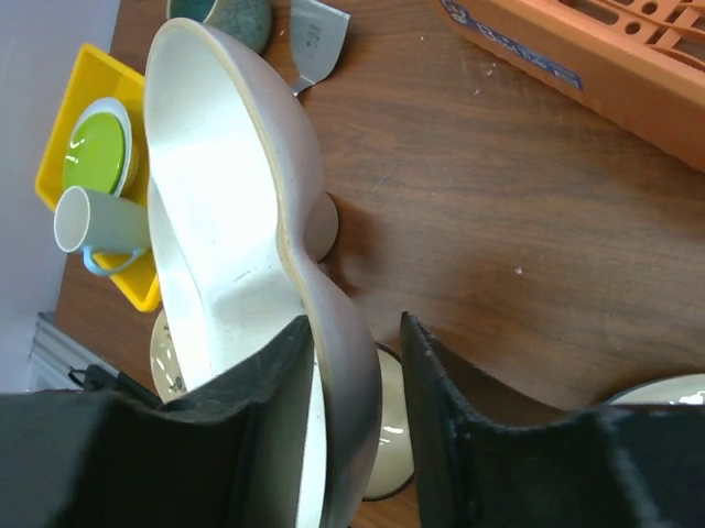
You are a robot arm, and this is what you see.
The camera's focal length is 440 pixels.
how far point (136, 509) from point (272, 483)
Give it in cm. Return JSON. Answer: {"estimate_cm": 4}
Which is farther out, point (272, 483) or point (464, 185)? Return JSON. Answer: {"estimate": "point (464, 185)"}
What's the range from the camera to point (147, 20), in cm? Return JSON. Answer: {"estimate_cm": 67}
I want the one farther from the camera, point (77, 369) or point (136, 509). Return JSON. Answer: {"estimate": "point (77, 369)"}
is point (208, 292) more distant from the lens than point (260, 121)
Return JSON. Answer: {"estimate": true}
Calculate the distance from point (77, 369) to point (260, 121). Give it in cm. Return JSON. Answer: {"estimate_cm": 74}
Report the point-to-point distance between point (147, 20) and point (464, 185). Give it in cm. Return JSON. Answer: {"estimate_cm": 60}
